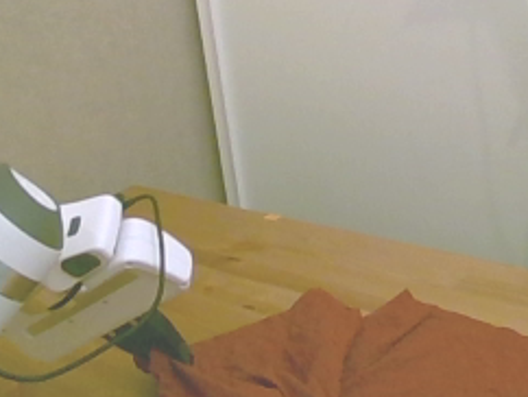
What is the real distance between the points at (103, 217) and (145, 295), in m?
0.086
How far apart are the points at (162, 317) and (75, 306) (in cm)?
8.8
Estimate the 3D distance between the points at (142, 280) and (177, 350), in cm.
11.5
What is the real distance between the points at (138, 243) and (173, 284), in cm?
5.3
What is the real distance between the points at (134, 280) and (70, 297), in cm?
5.7
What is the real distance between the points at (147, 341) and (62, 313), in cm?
8.7
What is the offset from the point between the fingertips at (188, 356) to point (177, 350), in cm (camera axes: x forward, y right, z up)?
-2.6, -0.8, 1.4
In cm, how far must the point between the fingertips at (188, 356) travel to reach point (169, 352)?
3.1
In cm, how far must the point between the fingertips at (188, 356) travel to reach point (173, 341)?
3.9
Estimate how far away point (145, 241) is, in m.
0.731
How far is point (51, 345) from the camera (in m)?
0.809
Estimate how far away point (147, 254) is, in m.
0.723
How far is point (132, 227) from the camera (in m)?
0.739
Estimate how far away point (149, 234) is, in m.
0.739
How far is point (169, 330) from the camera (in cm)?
82.0
